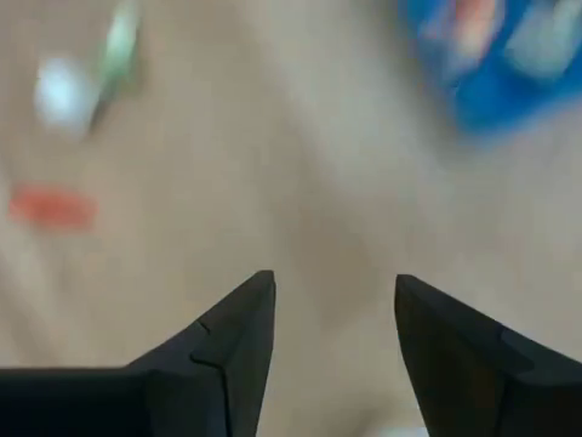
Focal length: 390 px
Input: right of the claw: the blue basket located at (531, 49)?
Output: Yes.
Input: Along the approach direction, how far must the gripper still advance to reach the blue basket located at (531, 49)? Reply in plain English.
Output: Roughly 92 mm ahead of the tips.
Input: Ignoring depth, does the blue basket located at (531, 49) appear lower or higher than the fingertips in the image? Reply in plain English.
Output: The blue basket located at (531, 49) is higher in the image.
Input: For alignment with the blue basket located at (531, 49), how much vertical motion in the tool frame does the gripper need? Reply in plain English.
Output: Target offset 66 mm up.
